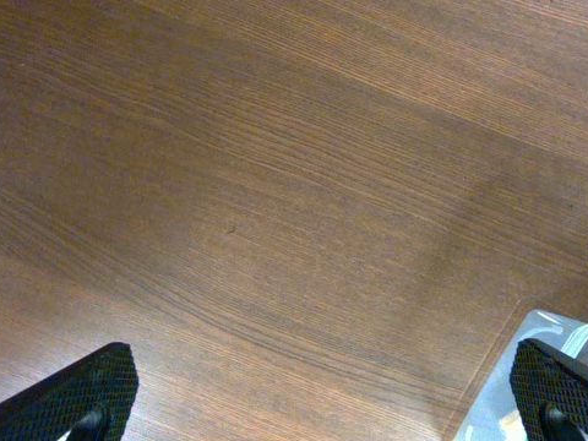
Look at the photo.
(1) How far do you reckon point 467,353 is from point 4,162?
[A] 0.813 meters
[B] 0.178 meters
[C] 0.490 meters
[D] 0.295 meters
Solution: C
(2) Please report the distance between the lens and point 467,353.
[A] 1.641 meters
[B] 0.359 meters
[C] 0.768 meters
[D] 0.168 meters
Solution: B
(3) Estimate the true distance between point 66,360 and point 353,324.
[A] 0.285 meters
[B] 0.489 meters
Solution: A
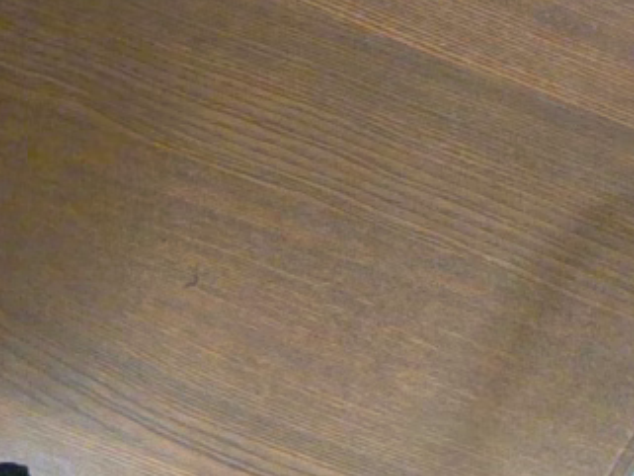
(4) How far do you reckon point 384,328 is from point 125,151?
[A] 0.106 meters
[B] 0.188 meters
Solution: B
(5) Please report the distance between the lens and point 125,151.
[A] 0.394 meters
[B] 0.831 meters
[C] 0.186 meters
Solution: A
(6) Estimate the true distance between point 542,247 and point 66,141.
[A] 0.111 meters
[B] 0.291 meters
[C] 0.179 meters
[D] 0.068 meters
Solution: B
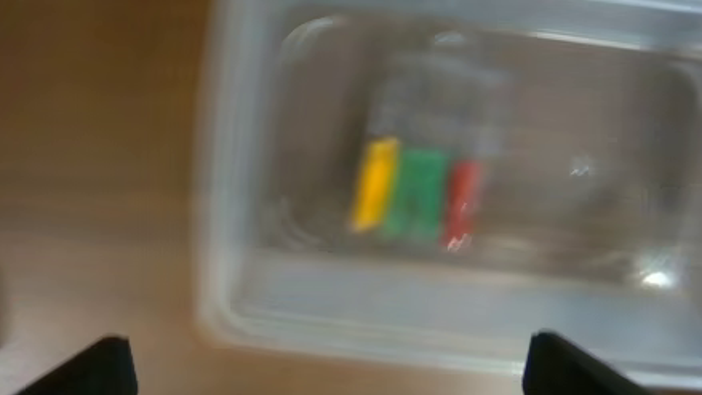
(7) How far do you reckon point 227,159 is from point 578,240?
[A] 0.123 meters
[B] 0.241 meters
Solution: B
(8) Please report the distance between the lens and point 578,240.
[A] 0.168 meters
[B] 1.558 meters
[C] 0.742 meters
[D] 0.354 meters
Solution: D
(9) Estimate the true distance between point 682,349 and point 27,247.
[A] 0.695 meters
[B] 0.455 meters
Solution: B
